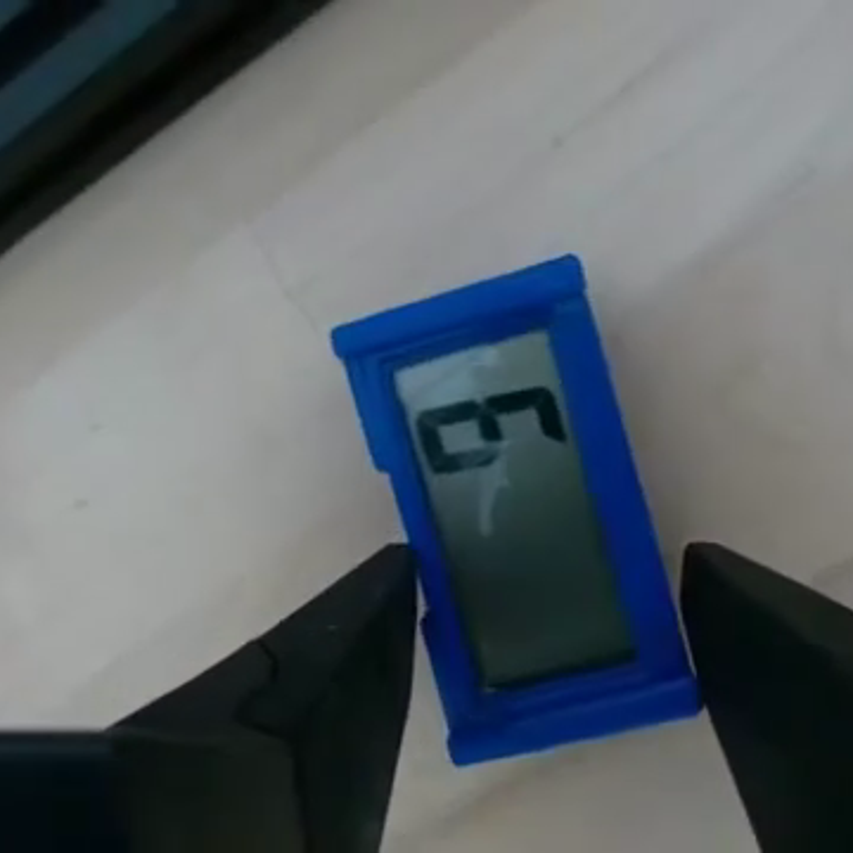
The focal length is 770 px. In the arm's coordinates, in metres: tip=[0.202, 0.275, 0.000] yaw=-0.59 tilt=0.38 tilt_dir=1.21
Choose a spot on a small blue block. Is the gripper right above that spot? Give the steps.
Small blue block: pixel (517, 510)
Going straight down, the gripper lands at: (546, 568)
Gap right in the image ≈ -0.003 m
Gap up in the image ≈ 0.009 m
Image right, in the arm's axes = (cos(yaw), sin(yaw)) = (cos(-0.59), sin(-0.59)) = (0.831, -0.556)
Image up, in the arm's axes = (-sin(yaw), cos(yaw)) = (0.556, 0.831)
Move = gap right × image right + gap up × image up = -0.003 × (0.831, -0.556) + 0.009 × (0.556, 0.831) = (0.003, 0.009) m
New position = tip + move = (0.202, 0.275) + (0.003, 0.009) = (0.205, 0.284) m
Distance to move = √(0.003² + 0.009²) = 0.009 m
Lined up (within 0.02 m)? 0.009 < 0.02, so yes
